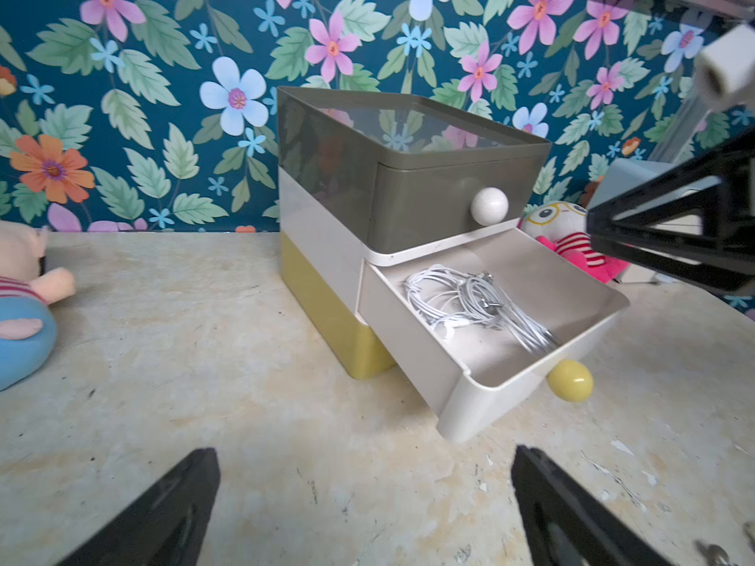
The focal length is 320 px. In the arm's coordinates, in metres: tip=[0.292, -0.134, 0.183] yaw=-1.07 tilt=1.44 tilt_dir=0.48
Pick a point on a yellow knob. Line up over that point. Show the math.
Yellow knob: pixel (570, 381)
Going straight down, the gripper lands: below the image
Offset right in the image ≈ 0.149 m
Offset up in the image ≈ 0.095 m
Image right, in the arm's axes = (cos(yaw), sin(yaw)) = (cos(-1.07), sin(-1.07)) = (0.480, -0.877)
Image up, in the arm's axes = (-sin(yaw), cos(yaw)) = (0.877, 0.480)
Move = offset right × image right + offset up × image up = 0.149 × (0.480, -0.877) + 0.095 × (0.877, 0.480) = (0.155, -0.085) m
New position = tip + move = (0.292, -0.134) + (0.155, -0.085) = (0.447, -0.219) m
Length of the move = √(0.155² + (-0.085)²) = 0.177 m
Already lined up (within 0.02 m)? 0.177 ≥ 0.02, so no
